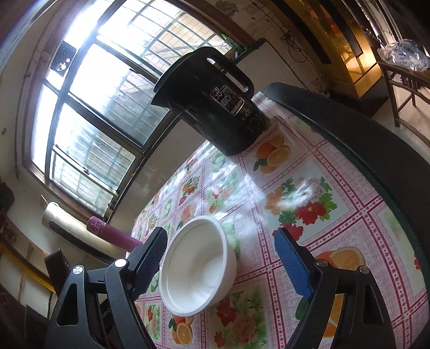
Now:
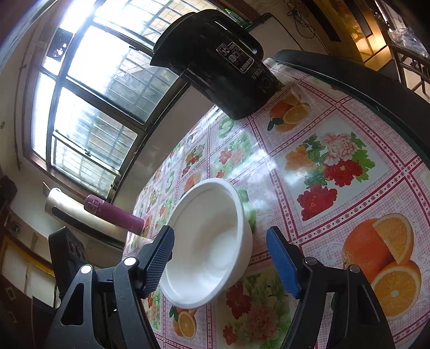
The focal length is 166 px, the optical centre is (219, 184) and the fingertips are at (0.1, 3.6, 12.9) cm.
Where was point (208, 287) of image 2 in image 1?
[201, 300]
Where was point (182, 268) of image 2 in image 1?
[180, 287]
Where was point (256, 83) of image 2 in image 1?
[245, 124]
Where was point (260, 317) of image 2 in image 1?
[242, 324]
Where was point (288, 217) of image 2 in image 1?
[264, 248]
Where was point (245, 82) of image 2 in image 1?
[236, 123]
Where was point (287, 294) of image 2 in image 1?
[263, 306]
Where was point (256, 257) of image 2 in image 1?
[240, 278]
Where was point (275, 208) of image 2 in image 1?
[255, 240]
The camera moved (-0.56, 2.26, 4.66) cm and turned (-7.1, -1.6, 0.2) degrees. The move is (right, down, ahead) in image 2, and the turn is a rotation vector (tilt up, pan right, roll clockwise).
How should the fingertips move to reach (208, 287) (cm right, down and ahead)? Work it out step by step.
In image 1: (201, 300)
Lens distortion: too large to triangulate
Estimated depth ≈ 17.1 cm
Right of the camera ≈ -1.4 cm
Down from the camera ≈ 12.4 cm
Offset = (right, down, depth) - fingertips = (-1.4, 12.4, 17.1) - (0.1, 3.6, 12.9) = (-1.5, 8.8, 4.2) cm
Between the fingers? no
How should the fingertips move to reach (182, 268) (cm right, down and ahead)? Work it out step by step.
In image 1: (180, 287)
Lens distortion: too large to triangulate
Estimated depth ≈ 20.0 cm
Right of the camera ≈ -5.0 cm
Down from the camera ≈ 11.4 cm
Offset = (right, down, depth) - fingertips = (-5.0, 11.4, 20.0) - (0.1, 3.6, 12.9) = (-5.1, 7.8, 7.1) cm
Between the fingers? no
